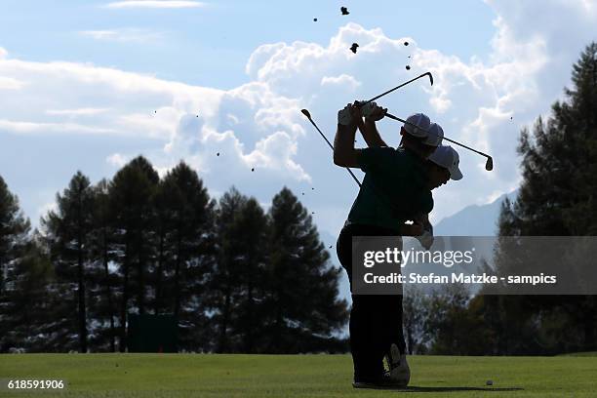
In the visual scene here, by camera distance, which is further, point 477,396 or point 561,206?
point 561,206

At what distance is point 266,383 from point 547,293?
4527 cm

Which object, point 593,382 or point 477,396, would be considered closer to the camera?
point 477,396

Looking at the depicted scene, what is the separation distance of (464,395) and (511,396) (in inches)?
18.2

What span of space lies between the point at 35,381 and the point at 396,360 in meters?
15.4

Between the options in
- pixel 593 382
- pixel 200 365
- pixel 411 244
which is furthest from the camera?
pixel 200 365

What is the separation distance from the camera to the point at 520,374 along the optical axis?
19.7 metres

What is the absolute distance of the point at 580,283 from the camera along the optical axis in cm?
5950

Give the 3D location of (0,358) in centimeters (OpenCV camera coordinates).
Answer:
(-926, 495, 3638)

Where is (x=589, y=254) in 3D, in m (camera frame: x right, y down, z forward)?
(14.49, 2.74, 58.28)

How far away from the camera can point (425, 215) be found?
11.5 metres

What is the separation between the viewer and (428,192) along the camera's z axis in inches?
448

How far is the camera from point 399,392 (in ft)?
35.8

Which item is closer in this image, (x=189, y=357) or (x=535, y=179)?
(x=189, y=357)

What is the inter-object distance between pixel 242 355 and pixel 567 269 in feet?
89.8

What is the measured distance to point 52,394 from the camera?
39.9 feet

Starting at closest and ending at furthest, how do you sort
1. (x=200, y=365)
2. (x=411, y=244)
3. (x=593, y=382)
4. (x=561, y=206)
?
(x=593, y=382), (x=411, y=244), (x=200, y=365), (x=561, y=206)

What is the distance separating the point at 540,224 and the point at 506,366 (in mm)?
40992

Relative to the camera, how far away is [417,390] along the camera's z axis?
1201 cm

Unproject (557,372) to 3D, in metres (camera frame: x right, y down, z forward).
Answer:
(4.35, 2.91, 19.66)

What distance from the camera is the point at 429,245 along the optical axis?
11797mm

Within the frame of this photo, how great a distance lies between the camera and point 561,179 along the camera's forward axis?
6412 cm

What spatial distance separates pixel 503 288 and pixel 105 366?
3638 cm
